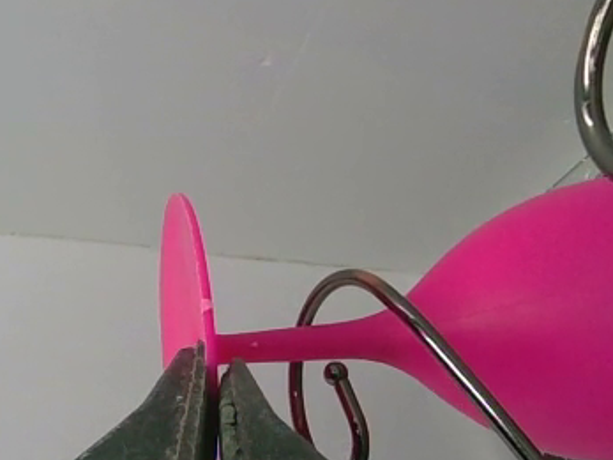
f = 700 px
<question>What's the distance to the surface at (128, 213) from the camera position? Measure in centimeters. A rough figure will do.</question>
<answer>49 cm</answer>
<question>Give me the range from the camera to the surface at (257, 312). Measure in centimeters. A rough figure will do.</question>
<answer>53 cm</answer>
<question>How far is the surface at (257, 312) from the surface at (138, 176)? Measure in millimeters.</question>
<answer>142 mm</answer>
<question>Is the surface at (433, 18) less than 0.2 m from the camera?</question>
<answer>no</answer>
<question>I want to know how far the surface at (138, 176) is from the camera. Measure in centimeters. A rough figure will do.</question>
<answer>46 cm</answer>
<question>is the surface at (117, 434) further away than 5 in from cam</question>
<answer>no</answer>
